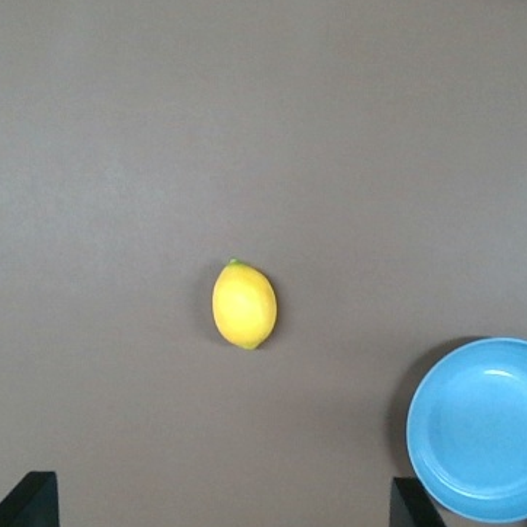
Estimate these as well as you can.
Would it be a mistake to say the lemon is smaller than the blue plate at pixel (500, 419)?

no

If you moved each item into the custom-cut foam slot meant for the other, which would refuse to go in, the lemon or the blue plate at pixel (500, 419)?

the blue plate

